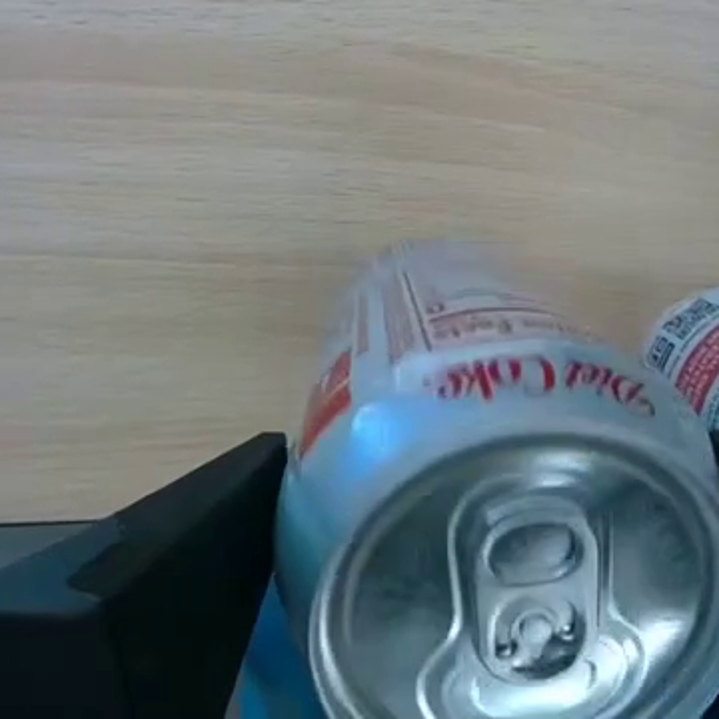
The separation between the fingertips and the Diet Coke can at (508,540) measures 33 millimetres.
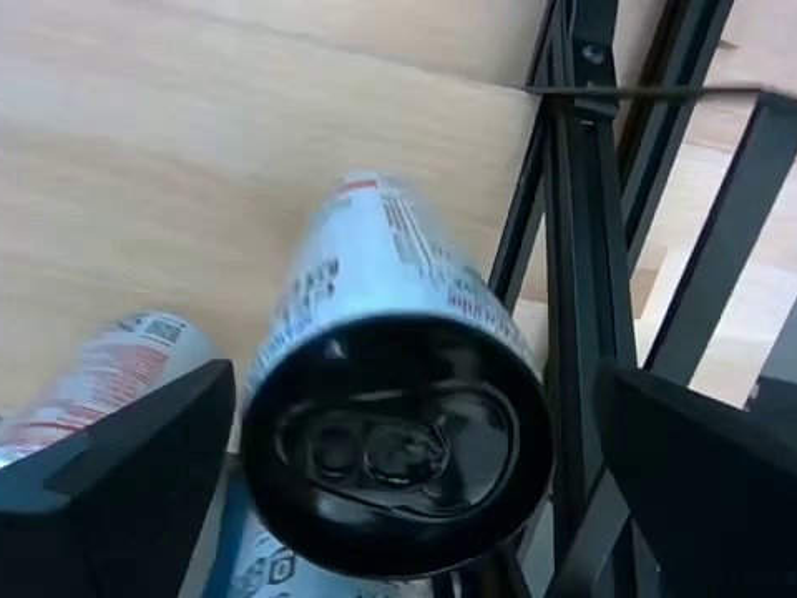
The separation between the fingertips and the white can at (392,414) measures 15 millimetres.
